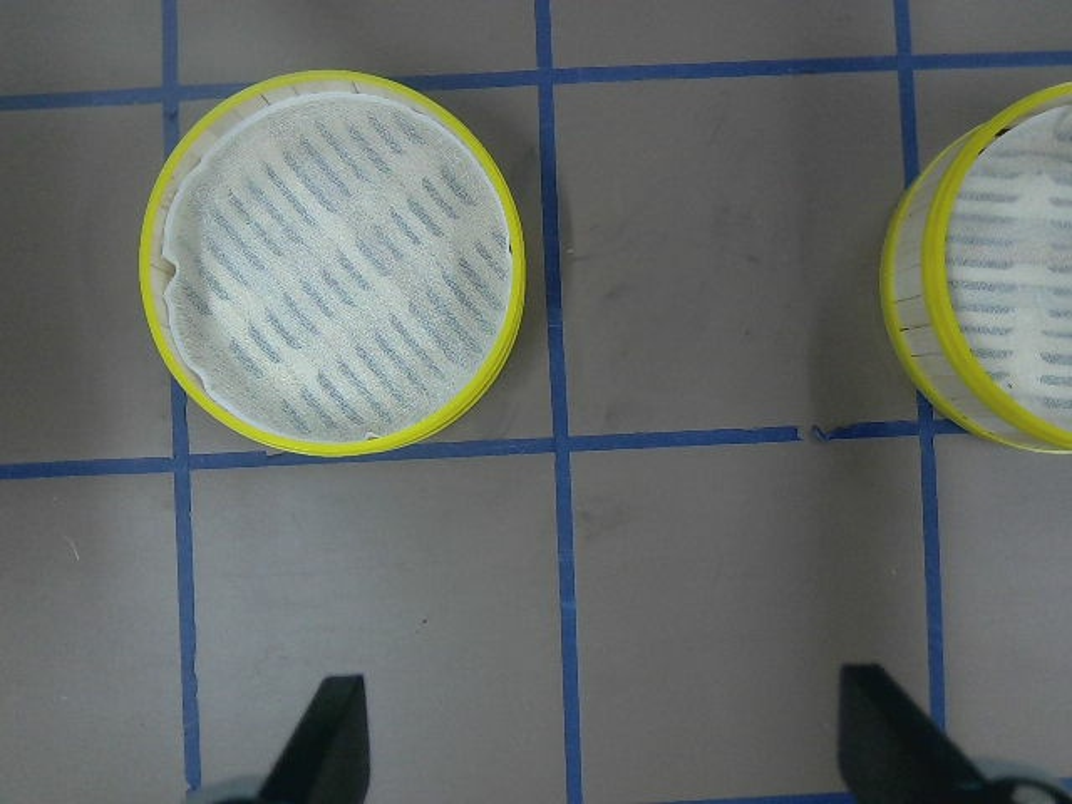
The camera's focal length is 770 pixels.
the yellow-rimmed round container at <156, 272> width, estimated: 9 in
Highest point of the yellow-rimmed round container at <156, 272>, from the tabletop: 2 in
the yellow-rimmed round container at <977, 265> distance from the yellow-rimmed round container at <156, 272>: 20 in
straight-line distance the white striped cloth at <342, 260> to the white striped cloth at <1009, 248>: 16 in
